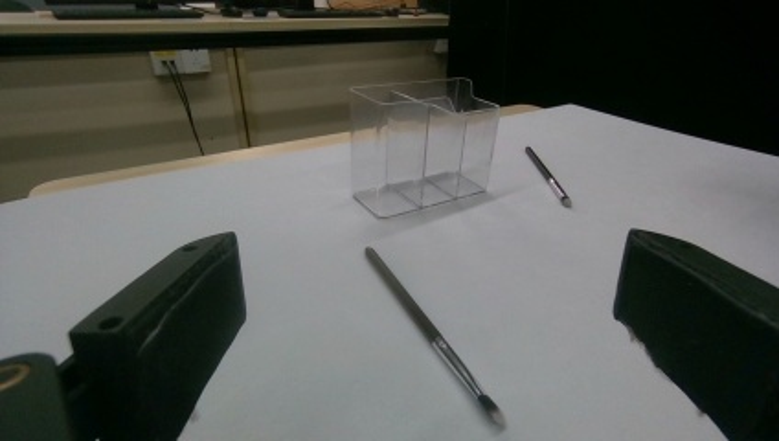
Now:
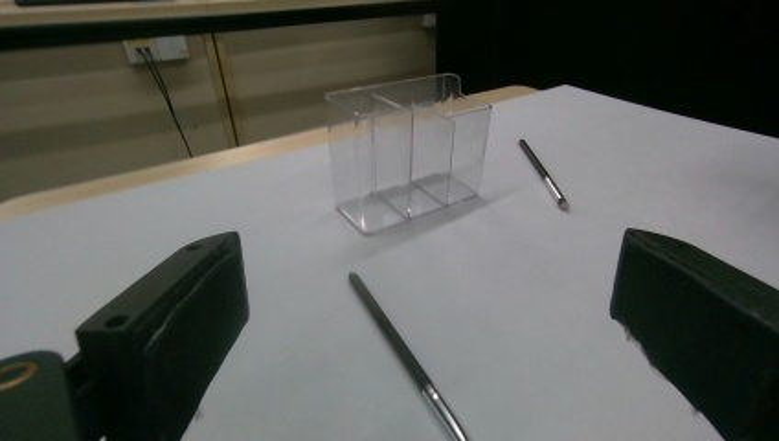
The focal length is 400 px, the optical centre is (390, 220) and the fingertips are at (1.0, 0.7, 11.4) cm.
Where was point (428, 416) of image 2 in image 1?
[437, 363]
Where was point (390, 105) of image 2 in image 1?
[408, 99]
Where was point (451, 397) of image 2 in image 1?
[459, 350]
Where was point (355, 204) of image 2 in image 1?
[371, 194]
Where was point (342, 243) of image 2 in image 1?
[358, 225]
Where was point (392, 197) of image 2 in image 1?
[406, 190]
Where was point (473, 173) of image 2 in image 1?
[481, 173]
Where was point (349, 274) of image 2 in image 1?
[366, 249]
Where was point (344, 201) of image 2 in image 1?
[361, 190]
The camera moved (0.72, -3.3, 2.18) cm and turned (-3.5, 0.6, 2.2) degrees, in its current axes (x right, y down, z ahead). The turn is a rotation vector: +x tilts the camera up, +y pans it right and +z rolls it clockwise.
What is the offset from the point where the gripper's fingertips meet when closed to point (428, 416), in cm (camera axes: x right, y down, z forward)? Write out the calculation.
In image 1: (437, 363)
Lens distortion: small
Corrected for the turn = (437, 363) rotated by (3.5, -0.6, -2.2) degrees = (437, 334)
Disparity in y = 334 − 416 = -82 px
Pixels from centre = 334 − 220 = 114 px
Depth = (focal length × move down − pixels from centre × move ahead) / disparity = (400 × (-3.3) − 114 × 2.18) / (-82) = (-1320 − 248.52) / (-82) = -1568.52 / (-82) = 19.1 cm
Right of the camera = (x − centre x) × depth / focal length = (428 − 390) × 19.1 / 400 = 1.8 cm
Down from the camera = (y − centre y) × depth / focal length = (416 − 220) × 19.1 / 400 = 9.4 cm
From the fingertips = (right, down, depth) − fingertips = (1.8, 9.4, 19.1) − (1.0, 0.7, 11.4) = (0.8, 8.7, 7.7) cm
Is that point where the fingertips would close? no
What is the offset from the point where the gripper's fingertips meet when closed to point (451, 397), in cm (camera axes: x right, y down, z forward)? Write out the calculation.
In image 1: (459, 350)
Lens distortion: small
Corrected for the turn = (459, 350) rotated by (3.5, -0.6, -2.2) degrees = (458, 321)
Disparity in y = 321 − 397 = -76 px
Pixels from centre = 321 − 220 = 101 px
Depth = (focal length × move down − pixels from centre × move ahead) / disparity = (400 × (-3.3) − 101 × 2.18) / (-76) = (-1320 − 220.18) / (-76) = -1540.18 / (-76) = 20.3 cm
Right of the camera = (x − centre x) × depth / focal length = (451 − 390) × 20.3 / 400 = 3.1 cm
Down from the camera = (y − centre y) × depth / focal length = (397 − 220) × 20.3 / 400 = 9.0 cm
From the fingertips = (right, down, depth) − fingertips = (3.1, 9.0, 20.3) − (1.0, 0.7, 11.4) = (2.1, 8.3, 8.9) cm
Is that point where the fingertips would close? no
